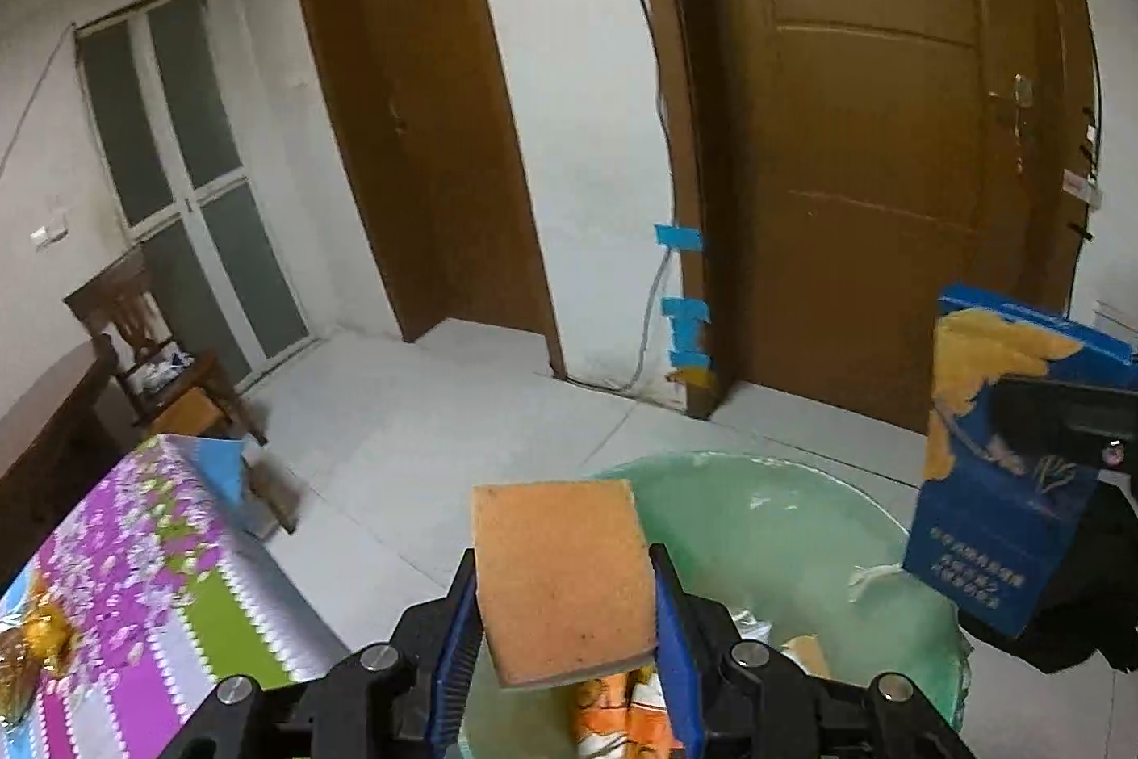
Jaw opening for the orange sponge? Use centimetres. Answer in a sentence.
=> Width-wise, the orange sponge comes in at 3.8 centimeters.
Kindly provide the distance between the green-lined trash bin at pixel x=789, y=525 and the floral tablecloth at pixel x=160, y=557. Use centimetres. Answer in a sentence.
=> Measured in 3D, the distance from the green-lined trash bin to the floral tablecloth is 46.0 centimeters.
What's the depth to the orange sponge? Use centimetres. Answer in a sentence.
=> The orange sponge lies at roughly 10.2 centimeters from the camera.
